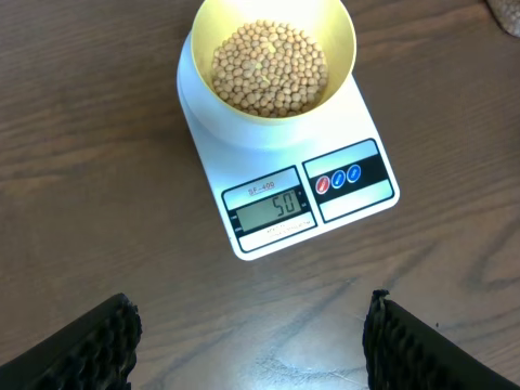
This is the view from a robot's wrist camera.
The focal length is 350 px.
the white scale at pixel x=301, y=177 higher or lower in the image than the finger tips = higher
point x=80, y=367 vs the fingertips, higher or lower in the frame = lower
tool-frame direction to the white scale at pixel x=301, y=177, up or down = down
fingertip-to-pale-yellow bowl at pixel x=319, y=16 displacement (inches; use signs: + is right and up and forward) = +2.0, +3.1, +9.5
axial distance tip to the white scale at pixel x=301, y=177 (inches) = 8.0
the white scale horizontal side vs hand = right
